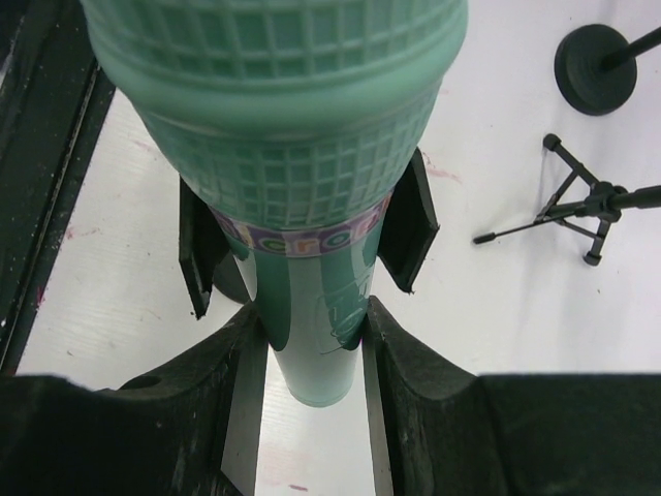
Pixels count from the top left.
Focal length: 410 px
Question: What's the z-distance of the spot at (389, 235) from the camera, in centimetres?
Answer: approximately 11.1 centimetres

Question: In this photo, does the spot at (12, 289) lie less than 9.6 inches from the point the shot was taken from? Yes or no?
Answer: no

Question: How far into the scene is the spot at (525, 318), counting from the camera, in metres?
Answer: approximately 0.470 metres

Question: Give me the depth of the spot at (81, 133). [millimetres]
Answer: approximately 372 millimetres

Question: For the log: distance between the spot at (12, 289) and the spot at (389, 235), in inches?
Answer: approximately 15.3 inches

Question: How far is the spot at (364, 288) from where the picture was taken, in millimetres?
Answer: approximately 110 millimetres

